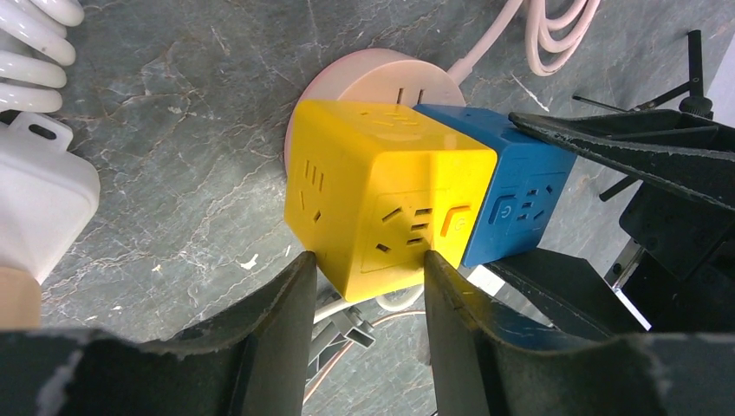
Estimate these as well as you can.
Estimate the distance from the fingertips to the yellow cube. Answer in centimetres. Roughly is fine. About 4 cm.
